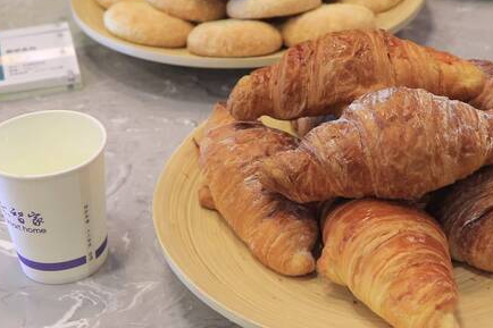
Need depth of the croissant at (392, 149) from the camera.
A: 1.119 m
B: 0.413 m
C: 0.680 m
C: 0.680 m
What's the end-to-end length of the round bread bun at (234, 39)?
A: 0.075 m
B: 0.147 m
A: 0.075 m
How far away from the viewer does the round bread bun at (234, 39) sit?
A: 0.913 m
B: 1.292 m
A: 0.913 m
what is distance between the round bread bun at (234, 39) and the croissant at (392, 149)
A: 0.272 m
B: 0.583 m
C: 0.399 m
D: 0.186 m
A: 0.272 m
